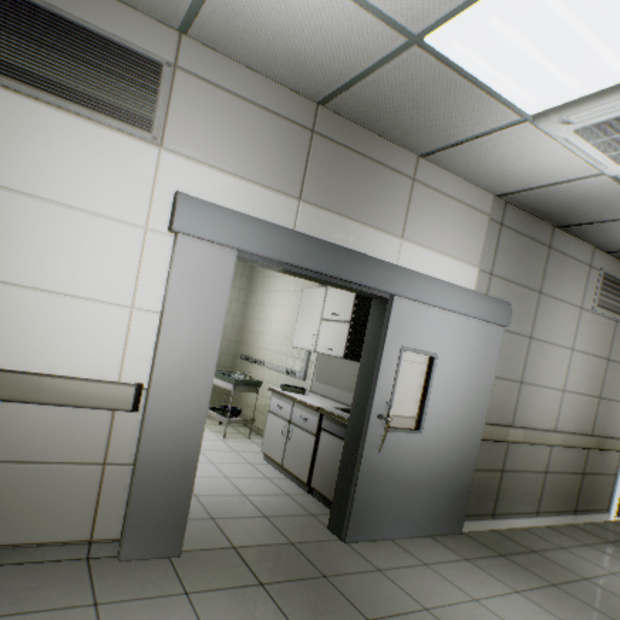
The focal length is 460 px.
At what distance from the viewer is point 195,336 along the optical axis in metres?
2.96

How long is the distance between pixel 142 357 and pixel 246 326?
5.52 metres

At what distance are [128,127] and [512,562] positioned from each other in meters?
4.57

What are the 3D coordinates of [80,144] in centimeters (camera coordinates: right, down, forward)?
(-131, -92, 269)

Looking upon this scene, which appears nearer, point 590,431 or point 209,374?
point 209,374

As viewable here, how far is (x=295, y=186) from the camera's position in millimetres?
3393

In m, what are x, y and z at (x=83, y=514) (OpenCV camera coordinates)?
(-1.42, 1.29, 2.70)

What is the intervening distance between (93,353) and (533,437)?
4.53 m

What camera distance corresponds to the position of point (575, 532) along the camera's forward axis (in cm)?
514

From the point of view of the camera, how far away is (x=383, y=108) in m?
3.33

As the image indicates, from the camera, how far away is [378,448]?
377 centimetres

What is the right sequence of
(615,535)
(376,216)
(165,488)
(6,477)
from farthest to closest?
(615,535)
(376,216)
(165,488)
(6,477)

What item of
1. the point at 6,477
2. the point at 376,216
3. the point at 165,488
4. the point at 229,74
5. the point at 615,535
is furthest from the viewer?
the point at 615,535

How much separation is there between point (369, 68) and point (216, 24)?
0.92 m

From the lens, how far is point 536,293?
489 cm

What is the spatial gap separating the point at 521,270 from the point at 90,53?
4.07 m

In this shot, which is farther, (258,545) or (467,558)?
(467,558)

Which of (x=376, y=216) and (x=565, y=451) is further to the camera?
(x=565, y=451)

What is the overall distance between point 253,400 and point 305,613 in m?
5.08

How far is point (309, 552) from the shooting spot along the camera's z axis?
336 cm

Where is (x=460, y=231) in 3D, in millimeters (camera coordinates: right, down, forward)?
(1362, -688, 4261)

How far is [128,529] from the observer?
2760 mm

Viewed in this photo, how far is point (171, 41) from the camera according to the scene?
2942mm
